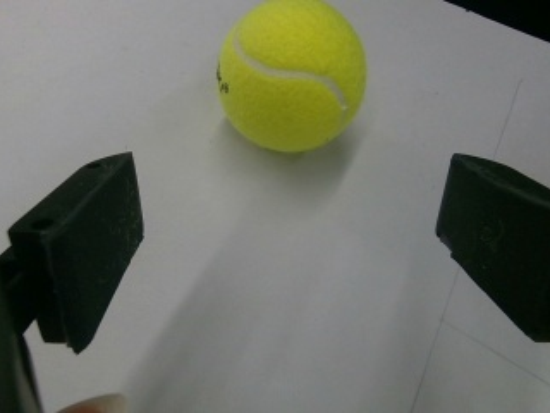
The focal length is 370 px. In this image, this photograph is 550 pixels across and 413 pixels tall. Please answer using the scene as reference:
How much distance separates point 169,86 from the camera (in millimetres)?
201

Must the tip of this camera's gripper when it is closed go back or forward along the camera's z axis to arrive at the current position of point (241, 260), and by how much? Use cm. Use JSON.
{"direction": "forward", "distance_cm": 4.6}

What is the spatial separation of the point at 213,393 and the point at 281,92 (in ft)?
0.36

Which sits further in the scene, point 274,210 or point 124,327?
point 274,210

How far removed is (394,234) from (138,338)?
116 mm

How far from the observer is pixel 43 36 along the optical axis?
8.18 inches

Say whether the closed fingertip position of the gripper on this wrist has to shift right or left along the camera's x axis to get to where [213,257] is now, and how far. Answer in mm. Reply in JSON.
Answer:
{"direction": "left", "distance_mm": 27}

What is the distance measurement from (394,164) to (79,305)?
165 mm

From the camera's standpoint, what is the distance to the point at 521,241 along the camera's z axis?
2.99 inches

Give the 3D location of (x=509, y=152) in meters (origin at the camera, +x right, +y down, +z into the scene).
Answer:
(0.132, -0.031, 0.212)

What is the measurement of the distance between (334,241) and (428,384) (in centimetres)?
6.5

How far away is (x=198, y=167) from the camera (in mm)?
175

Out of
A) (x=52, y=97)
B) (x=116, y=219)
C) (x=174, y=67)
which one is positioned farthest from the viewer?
(x=174, y=67)

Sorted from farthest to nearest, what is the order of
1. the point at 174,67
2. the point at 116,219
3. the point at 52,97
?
the point at 174,67, the point at 52,97, the point at 116,219

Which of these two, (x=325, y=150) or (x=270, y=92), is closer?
(x=270, y=92)

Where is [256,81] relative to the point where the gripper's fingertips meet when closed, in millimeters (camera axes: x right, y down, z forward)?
(-9, -43, 35)

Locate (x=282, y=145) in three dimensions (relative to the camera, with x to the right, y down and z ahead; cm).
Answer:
(0.3, -2.6, 16.1)

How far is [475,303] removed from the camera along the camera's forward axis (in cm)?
16.0

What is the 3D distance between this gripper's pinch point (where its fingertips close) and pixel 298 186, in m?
0.07

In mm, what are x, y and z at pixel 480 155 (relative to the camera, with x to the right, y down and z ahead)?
(114, -28, 208)

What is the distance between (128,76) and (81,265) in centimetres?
15.8

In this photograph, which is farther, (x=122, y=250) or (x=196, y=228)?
(x=196, y=228)

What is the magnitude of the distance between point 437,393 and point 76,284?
131 millimetres

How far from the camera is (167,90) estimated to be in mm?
200

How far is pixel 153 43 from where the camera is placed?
0.22m

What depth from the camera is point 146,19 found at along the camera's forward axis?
0.23m

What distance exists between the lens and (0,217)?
148 millimetres
